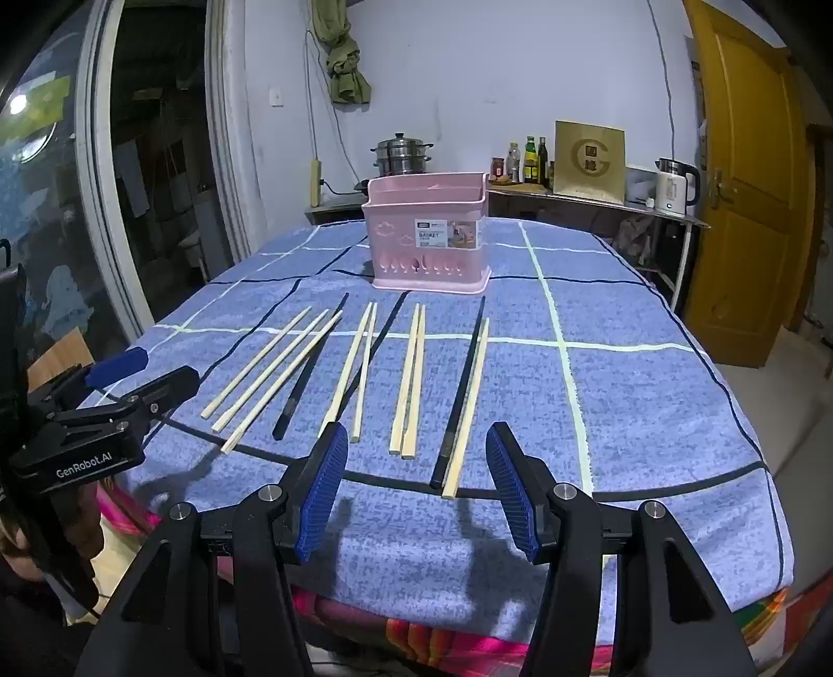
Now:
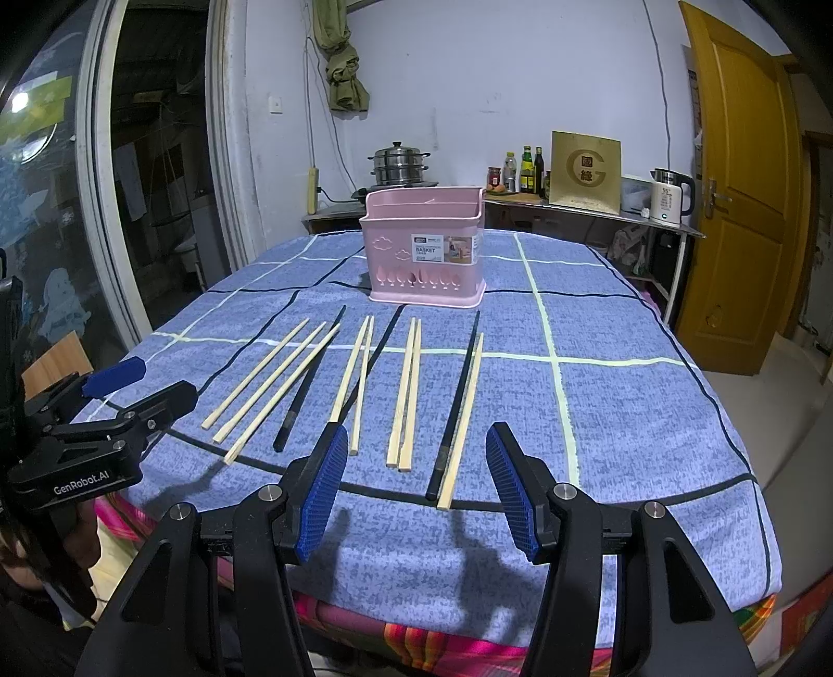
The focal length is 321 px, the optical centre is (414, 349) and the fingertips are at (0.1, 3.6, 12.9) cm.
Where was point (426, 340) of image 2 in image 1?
[431, 326]
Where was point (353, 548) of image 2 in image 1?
[352, 538]
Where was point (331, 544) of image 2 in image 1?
[331, 536]
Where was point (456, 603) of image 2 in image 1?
[462, 598]
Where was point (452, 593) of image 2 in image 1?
[458, 588]
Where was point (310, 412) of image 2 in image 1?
[310, 399]
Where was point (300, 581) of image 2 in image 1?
[298, 575]
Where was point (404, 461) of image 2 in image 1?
[407, 448]
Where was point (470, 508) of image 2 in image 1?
[477, 496]
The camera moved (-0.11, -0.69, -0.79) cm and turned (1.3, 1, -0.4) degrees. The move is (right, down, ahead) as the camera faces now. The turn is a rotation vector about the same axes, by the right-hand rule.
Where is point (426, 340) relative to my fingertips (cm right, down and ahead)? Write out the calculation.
Match in image 1: (431, 326)
Lens distortion: small
With the camera's turn undone = (431, 326) rotated by (-1.3, -1, 0.4) degrees = (426, 333)
Shift in y = 333 − 340 = -7 px, too small to triangulate
Estimated depth ≈ 32.4 cm
Right of the camera = (x − centre x) × depth / focal length = (426 − 414) × 32.4 / 321 = 1.2 cm
Down from the camera = (y − centre y) × depth / focal length = (340 − 349) × 32.4 / 321 = -0.9 cm
From the fingertips = (right, down, depth) − fingertips = (1.2, -0.9, 32.4) − (0.1, 3.6, 12.9) = (1.1, -4.5, 19.5) cm
Would closing now pinch that exact spot? no
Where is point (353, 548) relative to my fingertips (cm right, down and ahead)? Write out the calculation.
Match in image 1: (352, 538)
Lens distortion: too large to triangulate
Estimated depth ≈ 12.7 cm
Right of the camera ≈ -2.9 cm
Down from the camera ≈ 9.3 cm
From the fingertips = (right, down, depth) − fingertips = (-2.9, 9.3, 12.7) − (0.1, 3.6, 12.9) = (-3.0, 5.7, -0.2) cm
Would closing now pinch that exact spot? no
